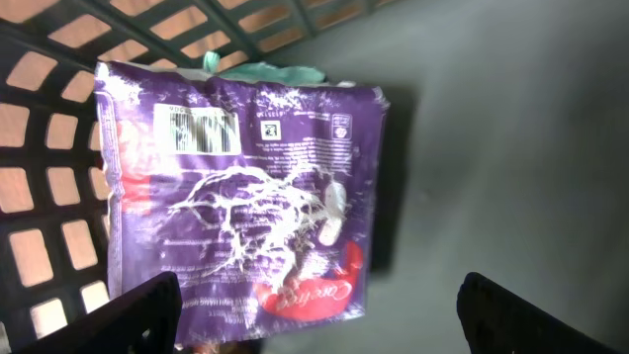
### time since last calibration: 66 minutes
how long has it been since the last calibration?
it's been 66 minutes since the last calibration.

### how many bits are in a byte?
eight bits

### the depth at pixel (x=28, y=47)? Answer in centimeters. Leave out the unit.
14

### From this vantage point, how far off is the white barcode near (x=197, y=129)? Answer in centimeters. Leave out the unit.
13

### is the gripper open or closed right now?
the gripper is open.

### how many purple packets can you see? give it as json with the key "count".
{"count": 1}

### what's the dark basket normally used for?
it's normally used for holding or carrying things.

